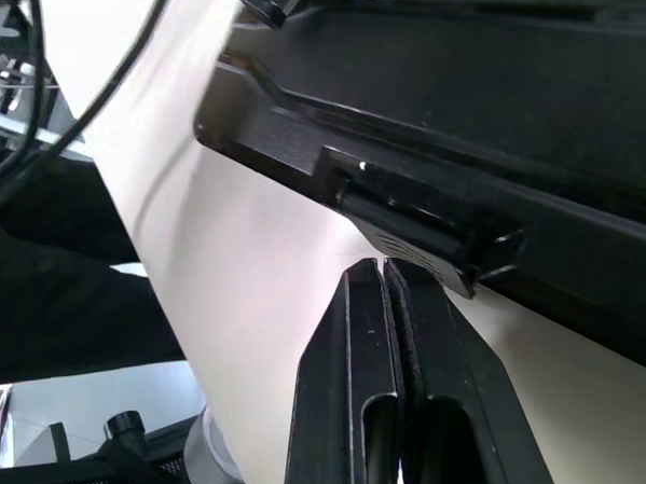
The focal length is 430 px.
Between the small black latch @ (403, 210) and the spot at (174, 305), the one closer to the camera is the small black latch @ (403, 210).
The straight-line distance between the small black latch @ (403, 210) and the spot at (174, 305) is 14 centimeters.
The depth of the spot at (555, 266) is 7 centimeters.
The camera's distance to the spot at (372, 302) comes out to 7 centimeters.
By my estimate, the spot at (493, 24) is 7 centimeters from the camera.
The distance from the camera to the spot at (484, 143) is 7 centimeters.
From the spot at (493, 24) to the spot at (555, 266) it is 4 centimeters.
